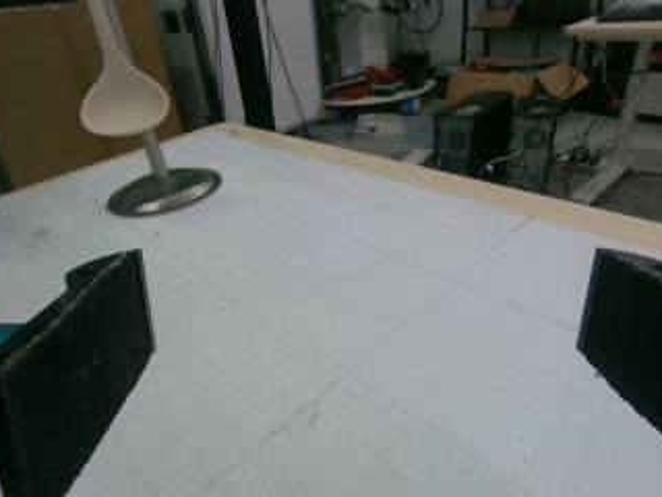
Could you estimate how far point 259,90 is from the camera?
157.9cm

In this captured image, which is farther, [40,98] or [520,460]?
[40,98]

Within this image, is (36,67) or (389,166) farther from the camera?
(36,67)

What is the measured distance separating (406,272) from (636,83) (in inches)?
69.35

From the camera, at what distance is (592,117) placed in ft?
8.31

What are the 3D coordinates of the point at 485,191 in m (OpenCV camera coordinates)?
(0.166, -0.061, 0.490)

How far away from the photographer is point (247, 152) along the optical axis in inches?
26.89

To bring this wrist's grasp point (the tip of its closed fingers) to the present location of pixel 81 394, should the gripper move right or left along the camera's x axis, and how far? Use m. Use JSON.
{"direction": "left", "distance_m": 0.043}

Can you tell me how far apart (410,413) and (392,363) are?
0.04m

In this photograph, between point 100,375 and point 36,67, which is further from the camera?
point 36,67

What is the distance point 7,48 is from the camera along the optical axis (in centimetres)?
157.0

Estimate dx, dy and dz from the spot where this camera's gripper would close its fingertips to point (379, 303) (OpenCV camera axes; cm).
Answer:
(3.2, 3.5, 23.2)

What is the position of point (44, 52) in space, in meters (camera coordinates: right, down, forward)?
(-1.071, -0.731, 1.631)

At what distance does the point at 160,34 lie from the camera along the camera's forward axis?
93.45 inches

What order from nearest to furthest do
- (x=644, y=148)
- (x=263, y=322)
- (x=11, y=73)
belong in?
(x=263, y=322) → (x=11, y=73) → (x=644, y=148)

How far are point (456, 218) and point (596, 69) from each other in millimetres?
2707

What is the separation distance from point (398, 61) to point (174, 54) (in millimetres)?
1729

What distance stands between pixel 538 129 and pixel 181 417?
5.591 feet

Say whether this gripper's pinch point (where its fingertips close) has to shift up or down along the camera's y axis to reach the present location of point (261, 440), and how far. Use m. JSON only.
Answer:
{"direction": "down", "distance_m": 0.102}

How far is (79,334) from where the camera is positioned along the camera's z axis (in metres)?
0.07

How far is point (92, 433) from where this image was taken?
7.0cm

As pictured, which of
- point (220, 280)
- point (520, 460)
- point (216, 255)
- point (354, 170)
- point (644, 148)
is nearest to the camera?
point (520, 460)

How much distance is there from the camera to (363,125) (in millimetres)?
2851

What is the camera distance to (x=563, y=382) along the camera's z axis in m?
0.27

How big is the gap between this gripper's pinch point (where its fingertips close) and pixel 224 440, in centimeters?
18.7

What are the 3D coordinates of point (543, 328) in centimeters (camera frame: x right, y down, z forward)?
(14.2, 5.4, 30.6)

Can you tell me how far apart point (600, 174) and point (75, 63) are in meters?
2.08
